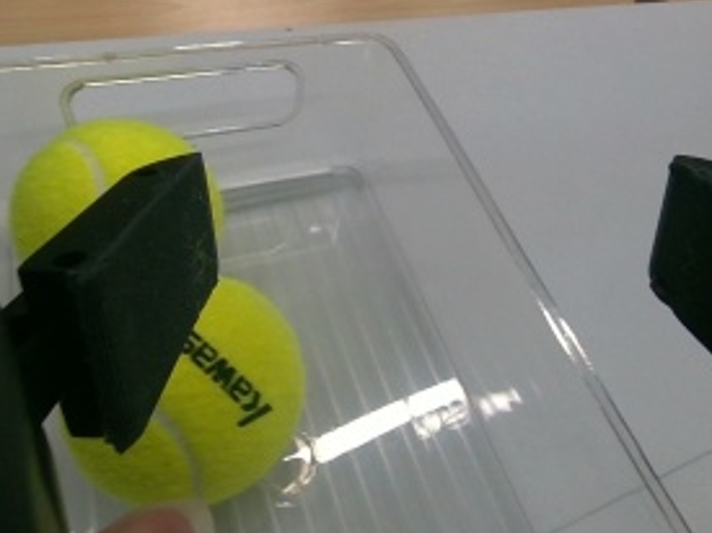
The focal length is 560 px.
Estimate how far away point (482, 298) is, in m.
0.247
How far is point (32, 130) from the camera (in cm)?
19.8
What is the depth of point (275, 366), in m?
0.156
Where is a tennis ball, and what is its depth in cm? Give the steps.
Location: (102, 148)
Opposite edges: (11, 216), (152, 125)
Apparent size = √((152 − 11)² + (216 − 125)²) = 168 px
Physical size ≈ 5.0 cm
Depth = focal length × physical size ÷ apparent size = 560 × 5.0 ÷ 168 = 16.7 cm
